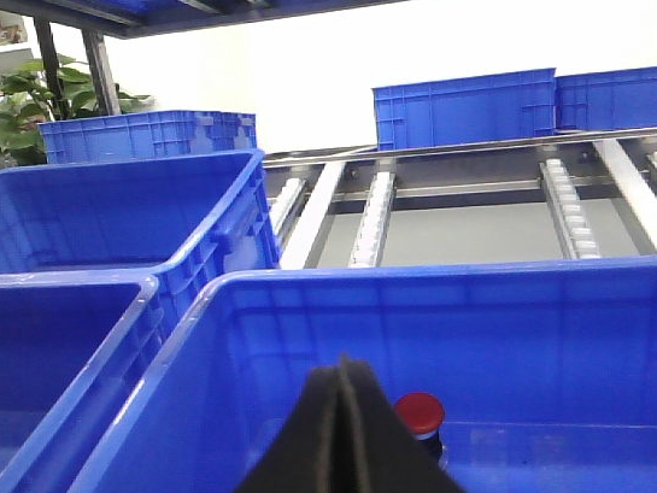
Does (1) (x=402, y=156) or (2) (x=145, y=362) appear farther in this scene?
(1) (x=402, y=156)

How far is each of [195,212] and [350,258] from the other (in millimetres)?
233

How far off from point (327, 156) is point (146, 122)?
62.5 centimetres

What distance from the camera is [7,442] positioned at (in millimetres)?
597

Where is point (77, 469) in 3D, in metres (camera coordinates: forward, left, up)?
(0.386, 0.161, -0.144)

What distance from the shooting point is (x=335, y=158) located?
119.3cm

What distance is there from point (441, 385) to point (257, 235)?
33.9 centimetres

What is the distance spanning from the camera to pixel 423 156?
1130 millimetres

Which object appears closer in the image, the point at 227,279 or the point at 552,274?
the point at 552,274

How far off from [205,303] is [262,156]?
0.350 meters

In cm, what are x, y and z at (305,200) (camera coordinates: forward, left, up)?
(114.7, 4.4, 8.9)

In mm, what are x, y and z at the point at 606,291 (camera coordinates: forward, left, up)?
(446, -207, -33)

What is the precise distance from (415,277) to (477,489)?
0.177 meters

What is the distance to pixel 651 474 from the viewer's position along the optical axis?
0.465 m

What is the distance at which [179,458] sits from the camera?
0.413 m

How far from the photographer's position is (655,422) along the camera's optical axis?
497 mm

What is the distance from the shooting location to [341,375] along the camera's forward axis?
0.109 metres

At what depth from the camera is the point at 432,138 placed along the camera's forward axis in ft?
4.937

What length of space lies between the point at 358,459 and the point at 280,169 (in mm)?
1124

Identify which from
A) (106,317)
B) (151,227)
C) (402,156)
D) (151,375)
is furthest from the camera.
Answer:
(402,156)

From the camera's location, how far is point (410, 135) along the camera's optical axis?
4.965 feet

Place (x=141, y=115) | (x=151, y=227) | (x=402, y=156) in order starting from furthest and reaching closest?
(x=141, y=115), (x=402, y=156), (x=151, y=227)

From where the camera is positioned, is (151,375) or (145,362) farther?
(145,362)
